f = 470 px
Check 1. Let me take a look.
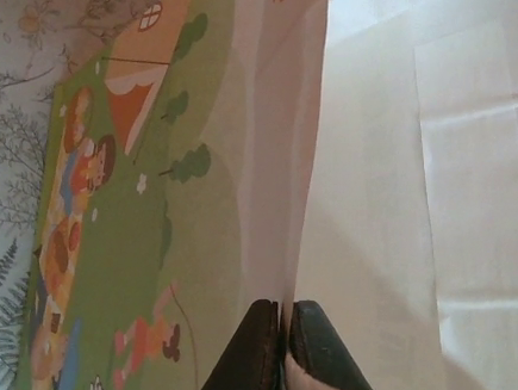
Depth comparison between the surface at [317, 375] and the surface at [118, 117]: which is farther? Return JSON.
{"estimate": "surface at [118, 117]"}

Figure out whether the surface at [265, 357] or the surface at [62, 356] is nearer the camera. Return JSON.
{"estimate": "surface at [265, 357]"}

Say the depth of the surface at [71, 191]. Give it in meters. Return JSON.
{"estimate_m": 0.252}

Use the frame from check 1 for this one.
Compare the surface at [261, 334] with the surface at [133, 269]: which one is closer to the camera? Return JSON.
{"estimate": "surface at [261, 334]"}

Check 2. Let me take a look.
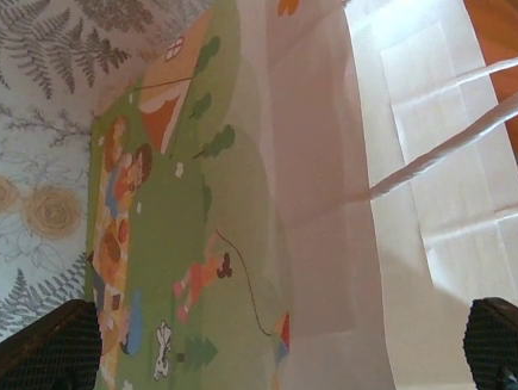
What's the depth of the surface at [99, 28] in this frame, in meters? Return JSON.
{"estimate_m": 0.411}

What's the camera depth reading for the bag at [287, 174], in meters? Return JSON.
{"estimate_m": 0.175}

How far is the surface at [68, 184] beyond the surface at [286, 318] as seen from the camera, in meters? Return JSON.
{"estimate_m": 0.191}

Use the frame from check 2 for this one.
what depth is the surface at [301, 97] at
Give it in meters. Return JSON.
{"estimate_m": 0.174}

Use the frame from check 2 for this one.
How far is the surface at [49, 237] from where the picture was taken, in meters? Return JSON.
{"estimate_m": 0.339}

